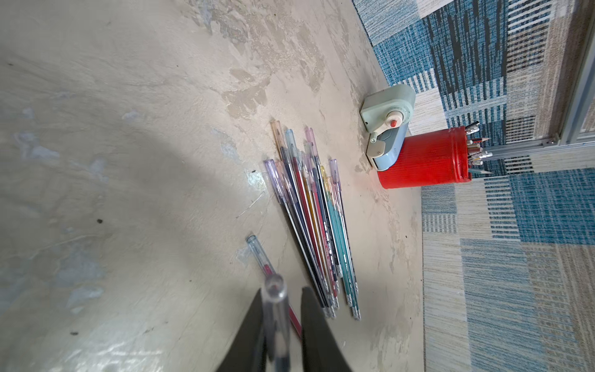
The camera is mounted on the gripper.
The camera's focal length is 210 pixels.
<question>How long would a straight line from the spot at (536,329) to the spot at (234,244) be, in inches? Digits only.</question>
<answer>33.0</answer>
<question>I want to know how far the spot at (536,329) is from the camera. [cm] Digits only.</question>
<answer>54.1</answer>
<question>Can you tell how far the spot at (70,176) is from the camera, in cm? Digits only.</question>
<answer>11.2</answer>
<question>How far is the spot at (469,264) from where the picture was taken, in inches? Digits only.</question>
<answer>26.3</answer>
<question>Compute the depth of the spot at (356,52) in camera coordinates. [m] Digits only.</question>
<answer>0.438</answer>
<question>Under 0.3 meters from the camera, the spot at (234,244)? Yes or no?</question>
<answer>Yes</answer>
